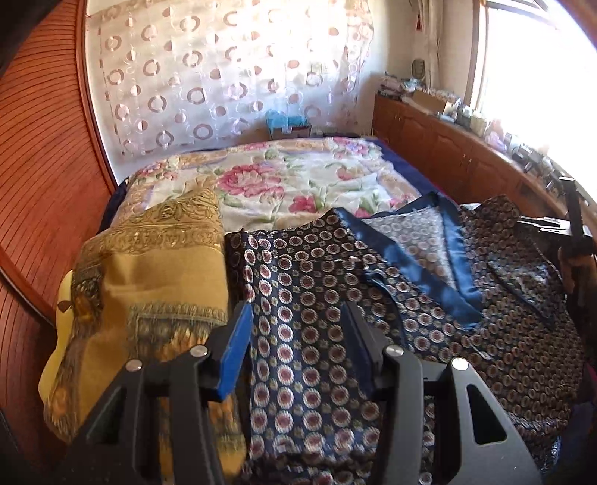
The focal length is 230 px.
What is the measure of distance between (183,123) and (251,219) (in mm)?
1369

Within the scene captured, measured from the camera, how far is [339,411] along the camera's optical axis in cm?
14.4

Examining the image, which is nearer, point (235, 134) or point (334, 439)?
point (334, 439)

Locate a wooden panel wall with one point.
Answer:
(41, 149)

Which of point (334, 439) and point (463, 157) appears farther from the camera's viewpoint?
point (463, 157)

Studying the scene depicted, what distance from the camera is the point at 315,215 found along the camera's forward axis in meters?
0.732

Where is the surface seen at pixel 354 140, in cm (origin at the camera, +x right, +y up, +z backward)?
(35.8, 66.2, -126.7)

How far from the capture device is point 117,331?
0.117m

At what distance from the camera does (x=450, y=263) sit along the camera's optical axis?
0.855 feet

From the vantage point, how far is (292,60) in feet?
4.408

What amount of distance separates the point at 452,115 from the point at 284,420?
6.454 ft

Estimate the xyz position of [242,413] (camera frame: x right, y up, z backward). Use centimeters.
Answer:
(-3.4, -10.6, -11.6)

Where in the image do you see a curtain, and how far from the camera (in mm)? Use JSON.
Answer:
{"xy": [224, 74], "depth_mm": 1288}

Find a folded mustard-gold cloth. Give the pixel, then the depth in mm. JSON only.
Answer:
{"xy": [149, 272], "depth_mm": 158}

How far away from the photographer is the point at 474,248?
0.280 meters

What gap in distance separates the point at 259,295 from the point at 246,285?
1.5 cm

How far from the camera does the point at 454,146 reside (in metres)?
1.154

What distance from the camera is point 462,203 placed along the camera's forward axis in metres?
1.231

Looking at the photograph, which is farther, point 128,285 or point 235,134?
point 235,134

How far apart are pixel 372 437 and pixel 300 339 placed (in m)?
0.107
